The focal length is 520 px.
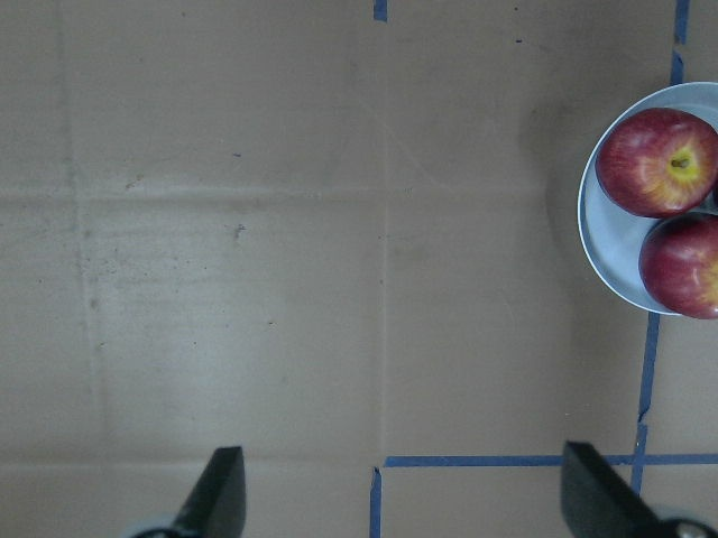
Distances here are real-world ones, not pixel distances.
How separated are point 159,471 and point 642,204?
44.9cm

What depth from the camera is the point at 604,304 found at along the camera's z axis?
441 mm

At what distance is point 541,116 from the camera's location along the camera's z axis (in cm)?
41.5

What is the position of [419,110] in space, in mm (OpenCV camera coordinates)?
(46, -126, 414)

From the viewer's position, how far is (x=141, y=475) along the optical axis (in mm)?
462

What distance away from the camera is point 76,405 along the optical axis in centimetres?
45.1

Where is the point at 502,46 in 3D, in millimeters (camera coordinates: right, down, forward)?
(110, -174, 406)

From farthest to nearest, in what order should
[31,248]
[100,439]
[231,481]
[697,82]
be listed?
1. [100,439]
2. [31,248]
3. [697,82]
4. [231,481]

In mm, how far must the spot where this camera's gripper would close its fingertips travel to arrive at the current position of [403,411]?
303

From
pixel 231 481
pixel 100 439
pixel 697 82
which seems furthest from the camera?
pixel 100 439

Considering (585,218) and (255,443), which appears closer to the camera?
(585,218)

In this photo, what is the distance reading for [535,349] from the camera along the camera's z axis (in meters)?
0.447

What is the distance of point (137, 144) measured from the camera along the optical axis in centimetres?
41.6

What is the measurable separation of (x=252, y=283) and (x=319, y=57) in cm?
18.8

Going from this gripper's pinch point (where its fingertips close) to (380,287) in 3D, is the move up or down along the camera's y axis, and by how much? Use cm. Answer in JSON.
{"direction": "up", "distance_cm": 4.2}

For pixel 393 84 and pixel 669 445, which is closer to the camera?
pixel 393 84

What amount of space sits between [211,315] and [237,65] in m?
0.203

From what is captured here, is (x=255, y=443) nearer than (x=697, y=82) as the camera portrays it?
No

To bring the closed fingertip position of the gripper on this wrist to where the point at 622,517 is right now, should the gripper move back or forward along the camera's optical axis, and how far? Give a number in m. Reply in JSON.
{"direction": "back", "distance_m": 0.050}

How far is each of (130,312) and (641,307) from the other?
419 mm

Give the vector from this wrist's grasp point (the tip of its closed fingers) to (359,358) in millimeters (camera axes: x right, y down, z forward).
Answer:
(-13, 19, 286)

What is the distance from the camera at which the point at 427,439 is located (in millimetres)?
459

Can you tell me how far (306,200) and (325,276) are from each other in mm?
65

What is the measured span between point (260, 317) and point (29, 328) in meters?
0.196

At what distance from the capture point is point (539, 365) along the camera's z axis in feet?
1.474

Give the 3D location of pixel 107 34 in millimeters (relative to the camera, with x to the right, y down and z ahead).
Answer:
(-197, -182, 402)

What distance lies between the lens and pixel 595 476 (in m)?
0.124
